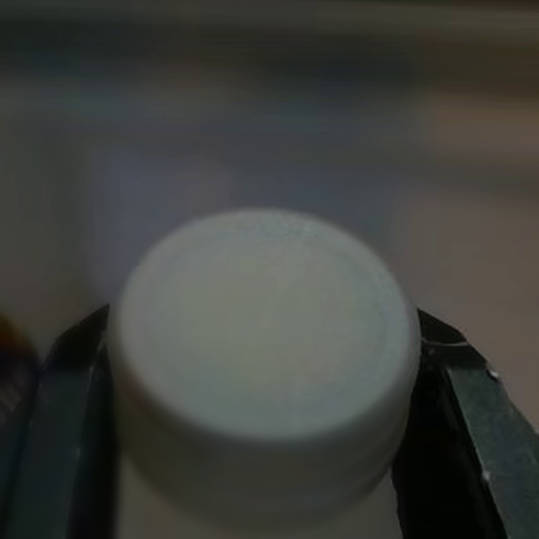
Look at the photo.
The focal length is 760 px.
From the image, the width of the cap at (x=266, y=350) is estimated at 3.2 cm.
